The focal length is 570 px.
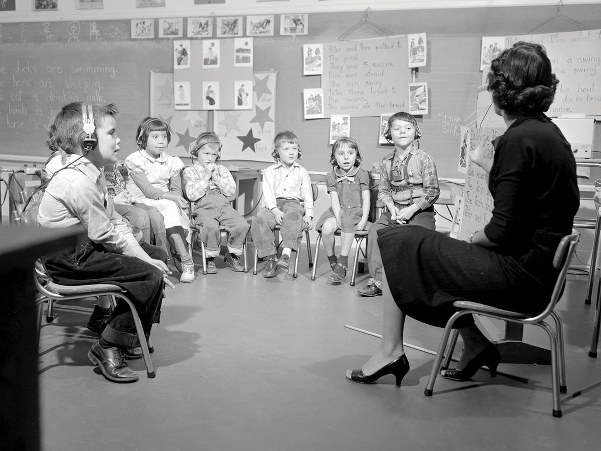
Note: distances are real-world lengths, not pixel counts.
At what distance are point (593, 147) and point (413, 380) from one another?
10.6 ft

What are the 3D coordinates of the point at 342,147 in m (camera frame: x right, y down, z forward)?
(0.33, -0.60, 4.42)

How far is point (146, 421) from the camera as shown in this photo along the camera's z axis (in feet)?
6.48

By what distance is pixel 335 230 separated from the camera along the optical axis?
170 inches

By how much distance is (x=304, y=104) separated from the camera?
542 cm

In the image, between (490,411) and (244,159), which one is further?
(244,159)

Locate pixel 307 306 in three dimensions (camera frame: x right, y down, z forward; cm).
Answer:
(4, 49, 351)

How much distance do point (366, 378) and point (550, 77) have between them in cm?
135

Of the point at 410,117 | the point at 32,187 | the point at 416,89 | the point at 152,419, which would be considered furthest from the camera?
the point at 416,89

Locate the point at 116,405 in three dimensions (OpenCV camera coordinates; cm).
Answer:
(-67, 65, 210)

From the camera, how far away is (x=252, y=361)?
2.57 meters

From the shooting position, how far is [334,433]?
1927mm

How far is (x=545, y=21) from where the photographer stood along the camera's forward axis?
4742mm

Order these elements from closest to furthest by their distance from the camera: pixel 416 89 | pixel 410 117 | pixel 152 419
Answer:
pixel 152 419 → pixel 410 117 → pixel 416 89

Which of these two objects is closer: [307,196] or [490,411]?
[490,411]

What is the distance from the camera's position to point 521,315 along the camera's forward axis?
6.86 feet

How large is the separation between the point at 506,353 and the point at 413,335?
1.61 feet

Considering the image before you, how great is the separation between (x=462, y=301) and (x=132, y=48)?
16.2 ft

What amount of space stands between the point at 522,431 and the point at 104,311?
199 centimetres

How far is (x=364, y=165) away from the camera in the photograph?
5.33 metres

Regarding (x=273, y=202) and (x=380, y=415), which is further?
(x=273, y=202)

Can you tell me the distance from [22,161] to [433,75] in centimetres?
445

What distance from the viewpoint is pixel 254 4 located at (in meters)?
5.52
